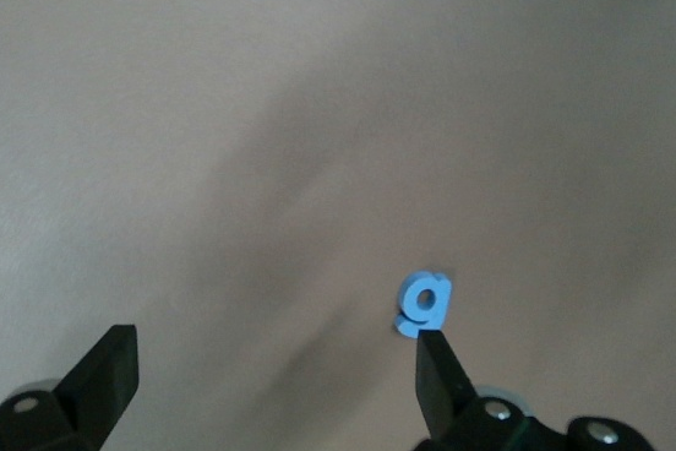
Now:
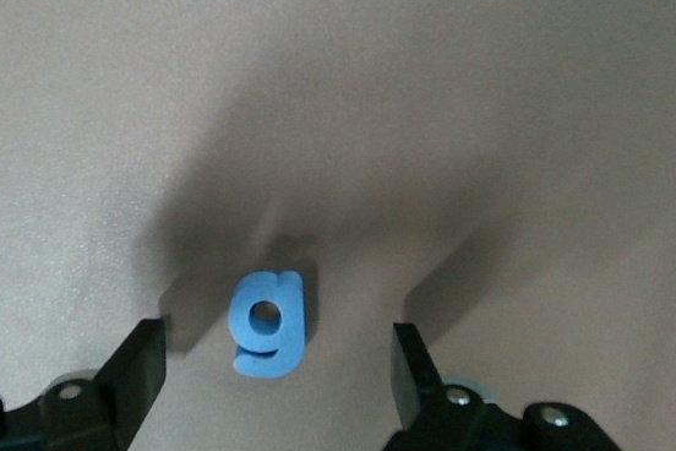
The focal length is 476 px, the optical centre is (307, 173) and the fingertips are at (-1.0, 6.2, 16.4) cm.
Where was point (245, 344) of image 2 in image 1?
[410, 315]
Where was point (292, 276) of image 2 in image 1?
[442, 276]
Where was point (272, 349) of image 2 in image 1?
[425, 320]
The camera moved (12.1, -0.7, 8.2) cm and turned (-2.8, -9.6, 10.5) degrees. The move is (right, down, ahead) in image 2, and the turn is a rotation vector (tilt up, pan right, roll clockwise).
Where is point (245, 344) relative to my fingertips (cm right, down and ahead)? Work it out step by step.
In image 1: (410, 315)
Lens distortion: small
Without the rotation = (410, 315) rotated by (2.8, 9.6, -10.5) degrees = (519, 268)
Disparity in x = 519 - 245 = 274 px
Pixels from centre = 519 - 307 = 212 px
Depth = (focal length * move right - pixels from centre * move ahead) / disparity = (476 * 12.1 - 212 * 8.2) / 274 = (5759.6 - 1738.4) / 274 = 4021.2 / 274 = 14.7 cm
Right of the camera = (x - centre x) * depth / focal length = (245 - 307) * 14.7 / 476 = -1.9 cm
Down from the camera = (y - centre y) * depth / focal length = (344 - 173) * 14.7 / 476 = 5.3 cm
From the fingertips = (right, down, depth) - fingertips = (-1.9, 5.3, 14.7) - (-1.0, 6.2, 16.4) = (-0.9, -0.9, -1.7) cm
Would the fingertips close on that exact spot? maybe
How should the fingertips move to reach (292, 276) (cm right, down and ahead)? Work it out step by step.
In image 1: (442, 276)
Lens distortion: small
Without the rotation = (442, 276) rotated by (2.8, 9.6, -10.5) degrees = (547, 223)
Disparity in x = 547 - 292 = 255 px
Pixels from centre = 547 - 307 = 240 px
Depth = (focal length * move right - pixels from centre * move ahead) / disparity = (476 * 12.1 - 240 * 8.2) / 255 = (5759.6 - 1968) / 255 = 3791.6 / 255 = 14.9 cm
Right of the camera = (x - centre x) * depth / focal length = (292 - 307) * 14.9 / 476 = -0.5 cm
Down from the camera = (y - centre y) * depth / focal length = (276 - 173) * 14.9 / 476 = 3.2 cm
From the fingertips = (right, down, depth) - fingertips = (-0.5, 3.2, 14.9) - (-1.0, 6.2, 16.4) = (0.5, -3.0, -1.5) cm
Would the fingertips close on that exact spot? no
